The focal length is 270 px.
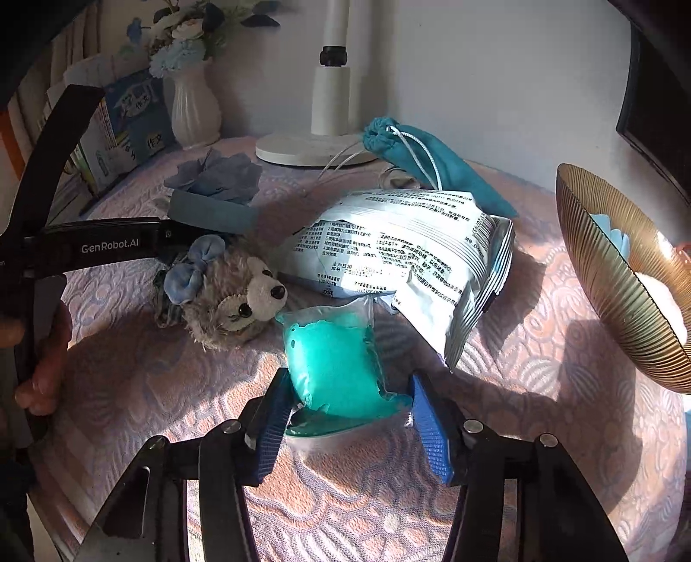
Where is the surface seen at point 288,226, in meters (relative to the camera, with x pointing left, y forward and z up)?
(0.046, 0.195, 0.061)

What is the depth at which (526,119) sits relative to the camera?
9.79 inches

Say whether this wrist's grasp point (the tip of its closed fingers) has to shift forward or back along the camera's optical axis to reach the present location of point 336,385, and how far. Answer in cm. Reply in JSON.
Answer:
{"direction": "back", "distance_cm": 3.0}

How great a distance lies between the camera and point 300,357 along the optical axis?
0.10 metres

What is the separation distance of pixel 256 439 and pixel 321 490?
0.161ft

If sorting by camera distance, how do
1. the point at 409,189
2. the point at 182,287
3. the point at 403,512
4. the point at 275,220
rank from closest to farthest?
the point at 403,512
the point at 182,287
the point at 409,189
the point at 275,220

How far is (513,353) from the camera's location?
135 millimetres

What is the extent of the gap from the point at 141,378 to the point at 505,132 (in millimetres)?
490

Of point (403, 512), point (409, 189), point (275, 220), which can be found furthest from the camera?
point (275, 220)

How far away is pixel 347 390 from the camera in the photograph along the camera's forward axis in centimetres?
10.0

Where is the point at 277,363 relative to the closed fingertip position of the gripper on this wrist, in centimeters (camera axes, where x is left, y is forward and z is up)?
(3.7, 0.0, 0.8)

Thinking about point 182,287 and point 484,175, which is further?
point 484,175

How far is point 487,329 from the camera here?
0.475ft

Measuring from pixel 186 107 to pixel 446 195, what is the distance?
455mm

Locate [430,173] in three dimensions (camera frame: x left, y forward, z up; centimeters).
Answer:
(-5.6, 16.1, 9.1)

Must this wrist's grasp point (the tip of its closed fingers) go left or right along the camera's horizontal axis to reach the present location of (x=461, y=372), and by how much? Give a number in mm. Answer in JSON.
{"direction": "right", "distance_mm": 59}

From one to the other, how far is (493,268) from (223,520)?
13.7 centimetres

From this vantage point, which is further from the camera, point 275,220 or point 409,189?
point 275,220

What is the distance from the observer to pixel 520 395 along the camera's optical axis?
120mm

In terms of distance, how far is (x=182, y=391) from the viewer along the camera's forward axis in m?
0.12

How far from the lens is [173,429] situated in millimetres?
104

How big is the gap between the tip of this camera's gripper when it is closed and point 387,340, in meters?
0.03

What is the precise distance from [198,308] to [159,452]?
0.07 metres

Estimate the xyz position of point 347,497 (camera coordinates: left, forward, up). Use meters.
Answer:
(0.000, 0.093, -0.081)

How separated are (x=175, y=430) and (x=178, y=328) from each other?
63 millimetres

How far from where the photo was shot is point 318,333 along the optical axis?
10.7 centimetres
